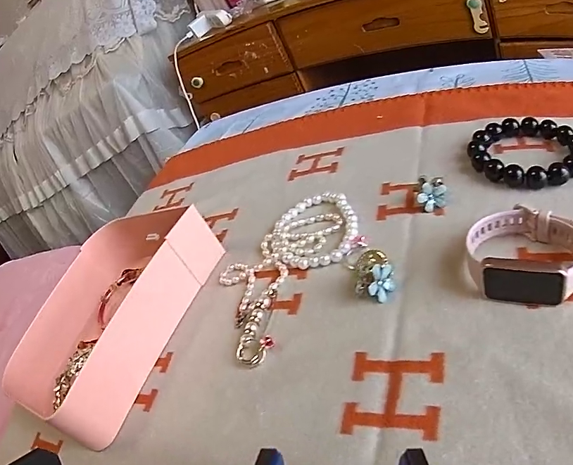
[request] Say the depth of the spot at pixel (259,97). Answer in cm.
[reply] 116.6 cm
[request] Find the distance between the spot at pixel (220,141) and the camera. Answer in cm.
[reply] 53.5 cm
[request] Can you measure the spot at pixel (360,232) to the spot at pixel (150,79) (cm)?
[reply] 117.3 cm
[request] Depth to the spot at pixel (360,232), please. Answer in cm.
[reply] 28.2 cm
